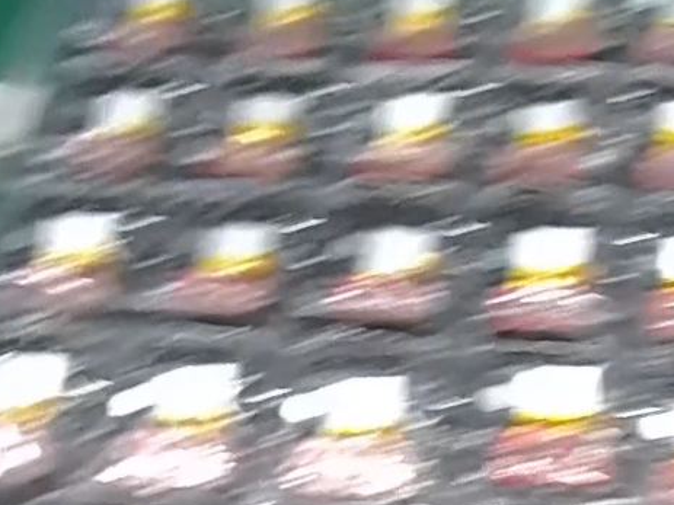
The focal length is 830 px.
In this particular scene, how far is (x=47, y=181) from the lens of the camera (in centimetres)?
29.4

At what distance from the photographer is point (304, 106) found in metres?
0.310

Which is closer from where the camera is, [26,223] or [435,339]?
[435,339]

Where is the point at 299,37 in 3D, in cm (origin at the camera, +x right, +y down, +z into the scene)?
(-1.2, -7.6, 32.6)

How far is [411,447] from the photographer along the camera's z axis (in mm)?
212

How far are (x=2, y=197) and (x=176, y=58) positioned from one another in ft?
0.246

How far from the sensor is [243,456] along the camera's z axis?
0.224 metres

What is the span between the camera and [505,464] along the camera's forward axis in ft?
0.672

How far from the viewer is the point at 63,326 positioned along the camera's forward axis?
25.8 centimetres

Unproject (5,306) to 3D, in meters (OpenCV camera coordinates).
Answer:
(-0.094, 0.018, 0.263)

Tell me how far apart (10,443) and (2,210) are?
8.3cm

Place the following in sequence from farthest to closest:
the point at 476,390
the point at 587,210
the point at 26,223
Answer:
the point at 26,223 → the point at 587,210 → the point at 476,390

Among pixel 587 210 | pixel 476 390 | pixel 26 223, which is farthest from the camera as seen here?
pixel 26 223

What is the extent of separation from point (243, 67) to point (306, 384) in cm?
13.2

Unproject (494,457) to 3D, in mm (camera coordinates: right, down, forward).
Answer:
(40, 53, 206)

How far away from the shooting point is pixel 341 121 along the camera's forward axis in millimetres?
302

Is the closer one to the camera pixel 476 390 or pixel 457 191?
pixel 476 390

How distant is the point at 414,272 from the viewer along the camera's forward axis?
0.253m

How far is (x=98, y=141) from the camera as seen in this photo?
30.3 centimetres

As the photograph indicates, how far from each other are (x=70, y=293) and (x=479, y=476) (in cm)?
13.6

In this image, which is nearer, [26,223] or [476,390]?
[476,390]
